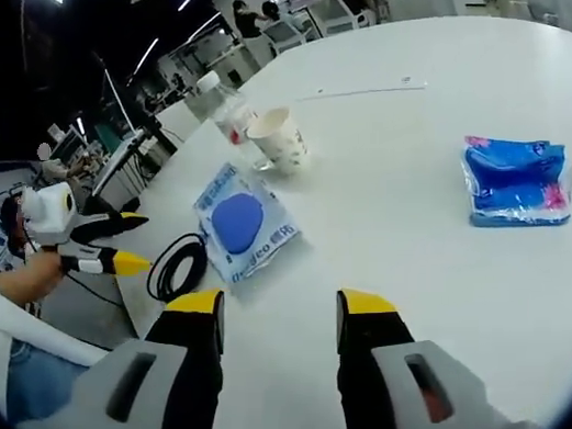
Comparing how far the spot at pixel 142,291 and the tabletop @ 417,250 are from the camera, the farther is the spot at pixel 142,291.
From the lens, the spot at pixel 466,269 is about 5.8 inches away.
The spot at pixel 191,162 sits 22.6 inches from the camera.
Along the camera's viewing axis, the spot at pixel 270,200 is 11.7 inches out.
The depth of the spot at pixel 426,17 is 31.0 inches.
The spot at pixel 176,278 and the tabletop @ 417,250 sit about 12.7 inches from each other.
